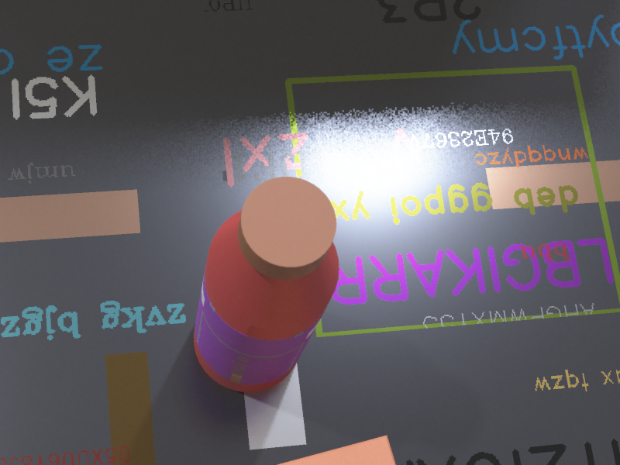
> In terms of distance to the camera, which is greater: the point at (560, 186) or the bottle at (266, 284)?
The point at (560, 186).
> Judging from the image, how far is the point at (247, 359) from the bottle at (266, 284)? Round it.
0.07 meters
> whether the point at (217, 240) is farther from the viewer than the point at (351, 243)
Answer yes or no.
No
